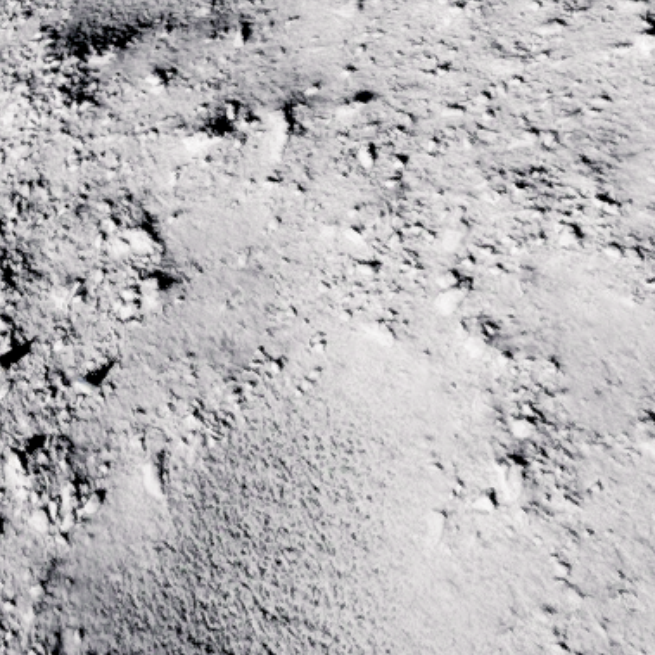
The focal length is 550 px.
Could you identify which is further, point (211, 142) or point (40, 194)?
point (40, 194)

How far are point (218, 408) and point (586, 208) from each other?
0.94 metres

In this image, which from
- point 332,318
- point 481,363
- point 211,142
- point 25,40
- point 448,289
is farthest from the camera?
point 25,40

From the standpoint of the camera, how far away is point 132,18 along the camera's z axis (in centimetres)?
219

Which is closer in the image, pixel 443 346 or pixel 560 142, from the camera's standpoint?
pixel 443 346

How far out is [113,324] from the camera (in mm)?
1552

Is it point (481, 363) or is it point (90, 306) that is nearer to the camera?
point (481, 363)

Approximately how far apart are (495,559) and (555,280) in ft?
1.88

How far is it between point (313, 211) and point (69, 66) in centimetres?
134

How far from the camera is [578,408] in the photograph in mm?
1012

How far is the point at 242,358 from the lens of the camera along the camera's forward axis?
4.42 feet

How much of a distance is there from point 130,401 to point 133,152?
839 mm

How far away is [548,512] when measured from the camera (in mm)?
957

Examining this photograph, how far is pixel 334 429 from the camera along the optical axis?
1181 millimetres

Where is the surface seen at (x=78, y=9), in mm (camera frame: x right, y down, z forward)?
(-974, -1248, 2369)

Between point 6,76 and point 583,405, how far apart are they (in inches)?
96.3

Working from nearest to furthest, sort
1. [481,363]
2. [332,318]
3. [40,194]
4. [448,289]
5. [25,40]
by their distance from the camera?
[481,363] → [448,289] → [332,318] → [40,194] → [25,40]

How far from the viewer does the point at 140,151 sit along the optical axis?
1.81m

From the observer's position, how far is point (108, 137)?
6.24 ft

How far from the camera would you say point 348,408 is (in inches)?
46.8

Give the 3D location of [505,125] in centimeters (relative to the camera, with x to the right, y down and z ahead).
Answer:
(43, -48, 134)

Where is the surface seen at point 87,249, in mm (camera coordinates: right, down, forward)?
(-704, -222, 1715)

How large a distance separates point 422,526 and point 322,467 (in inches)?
9.7
